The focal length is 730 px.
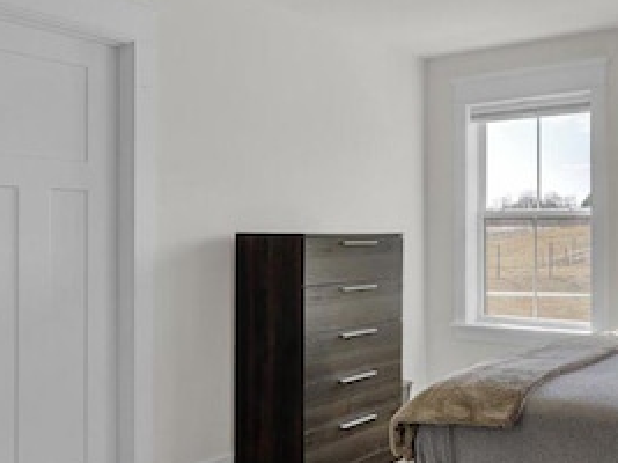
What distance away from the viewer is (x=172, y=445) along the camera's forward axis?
369 cm

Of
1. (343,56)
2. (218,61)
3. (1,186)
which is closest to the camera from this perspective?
(1,186)

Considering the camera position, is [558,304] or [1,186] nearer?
[1,186]

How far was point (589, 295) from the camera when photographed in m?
4.44

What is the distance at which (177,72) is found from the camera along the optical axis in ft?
12.0

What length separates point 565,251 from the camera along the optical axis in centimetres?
456

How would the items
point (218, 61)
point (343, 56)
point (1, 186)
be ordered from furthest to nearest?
1. point (343, 56)
2. point (218, 61)
3. point (1, 186)

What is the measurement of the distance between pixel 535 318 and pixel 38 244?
303 cm

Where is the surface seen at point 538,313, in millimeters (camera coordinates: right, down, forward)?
(1542, 555, 4733)

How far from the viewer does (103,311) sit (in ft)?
11.7

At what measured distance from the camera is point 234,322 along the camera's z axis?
3.93m

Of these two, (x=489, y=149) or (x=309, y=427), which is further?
(x=489, y=149)

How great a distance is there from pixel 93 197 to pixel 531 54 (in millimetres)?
2837

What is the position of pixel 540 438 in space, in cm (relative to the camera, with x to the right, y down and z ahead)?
(71, 63, 217)

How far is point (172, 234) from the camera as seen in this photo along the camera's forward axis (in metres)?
3.67

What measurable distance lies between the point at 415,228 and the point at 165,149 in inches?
82.6

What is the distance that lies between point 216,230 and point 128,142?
0.63m

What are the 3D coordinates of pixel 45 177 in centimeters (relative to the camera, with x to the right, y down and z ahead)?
(-108, -24, 335)

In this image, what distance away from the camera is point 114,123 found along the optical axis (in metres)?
3.56

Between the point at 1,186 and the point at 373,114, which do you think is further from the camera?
the point at 373,114

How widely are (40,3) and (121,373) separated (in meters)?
1.65

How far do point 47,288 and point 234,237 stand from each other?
3.02 ft

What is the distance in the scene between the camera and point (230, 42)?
3889 millimetres
